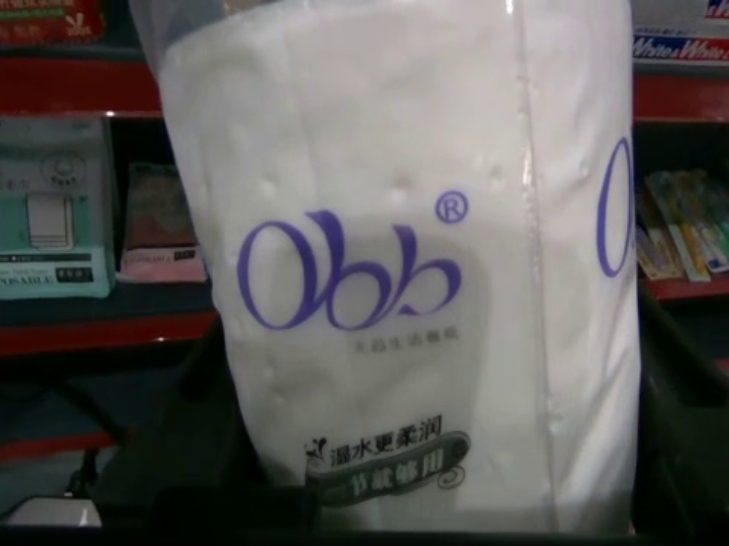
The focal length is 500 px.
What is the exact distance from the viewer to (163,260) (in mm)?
715

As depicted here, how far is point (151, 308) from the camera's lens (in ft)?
2.355

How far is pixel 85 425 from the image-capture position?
98.3cm

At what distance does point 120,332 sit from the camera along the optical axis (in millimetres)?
730

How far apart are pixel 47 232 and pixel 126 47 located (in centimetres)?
41.1

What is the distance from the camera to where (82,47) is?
365mm

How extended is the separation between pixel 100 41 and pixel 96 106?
4.7cm

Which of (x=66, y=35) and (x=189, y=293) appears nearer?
(x=66, y=35)

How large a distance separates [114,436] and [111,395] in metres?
0.080

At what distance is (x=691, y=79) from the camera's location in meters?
0.452

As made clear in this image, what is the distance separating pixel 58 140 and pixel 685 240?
0.986 meters

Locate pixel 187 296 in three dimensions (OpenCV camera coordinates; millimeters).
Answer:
(-253, 34, 731)

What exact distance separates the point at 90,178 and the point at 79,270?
0.128m

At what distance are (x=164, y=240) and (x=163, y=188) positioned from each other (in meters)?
0.089

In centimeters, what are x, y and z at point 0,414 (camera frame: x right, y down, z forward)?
(-68.6, 26.9, 97.7)

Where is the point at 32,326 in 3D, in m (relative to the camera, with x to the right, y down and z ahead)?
(-0.446, 0.073, 0.694)

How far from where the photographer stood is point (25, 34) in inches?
13.92

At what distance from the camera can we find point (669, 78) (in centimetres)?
44.6

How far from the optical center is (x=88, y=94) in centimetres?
37.5

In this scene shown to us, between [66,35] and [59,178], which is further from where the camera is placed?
[59,178]
